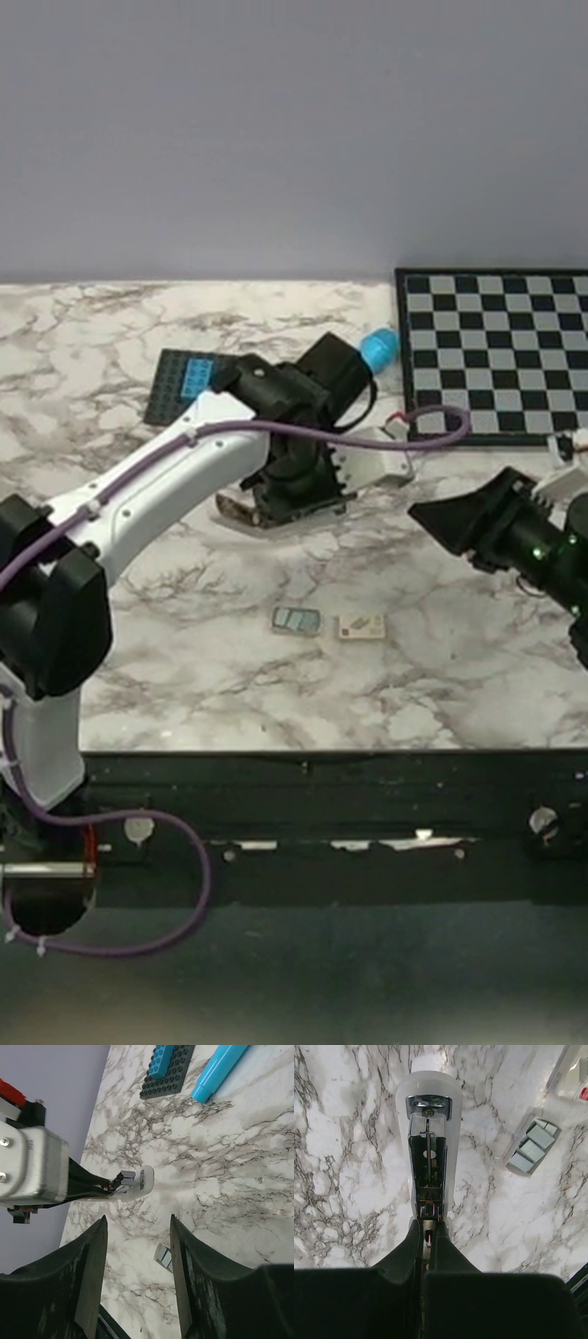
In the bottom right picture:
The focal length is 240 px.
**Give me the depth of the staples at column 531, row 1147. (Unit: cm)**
about 22cm

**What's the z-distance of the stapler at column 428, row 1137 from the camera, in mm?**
about 105mm

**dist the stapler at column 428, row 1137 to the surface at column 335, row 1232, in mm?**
about 301mm

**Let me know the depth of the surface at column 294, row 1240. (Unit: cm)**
about 38cm

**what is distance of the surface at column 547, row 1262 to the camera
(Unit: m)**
about 0.33m

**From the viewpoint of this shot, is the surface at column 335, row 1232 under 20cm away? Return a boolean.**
false

